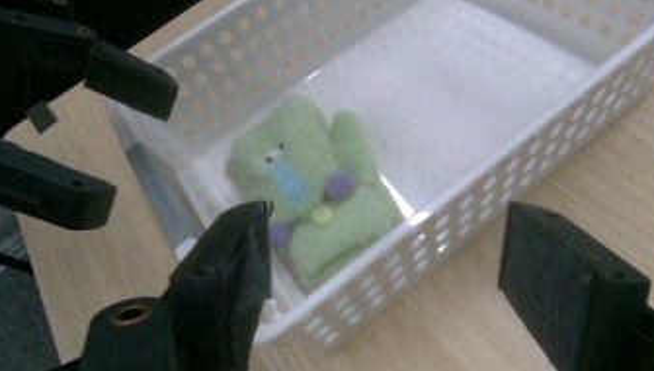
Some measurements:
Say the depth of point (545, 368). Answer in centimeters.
19.4
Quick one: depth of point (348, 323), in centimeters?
20.9
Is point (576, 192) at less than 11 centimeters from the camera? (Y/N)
N.
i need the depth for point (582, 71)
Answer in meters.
0.273
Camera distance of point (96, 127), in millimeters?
392
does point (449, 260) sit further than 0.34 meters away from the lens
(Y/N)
N.
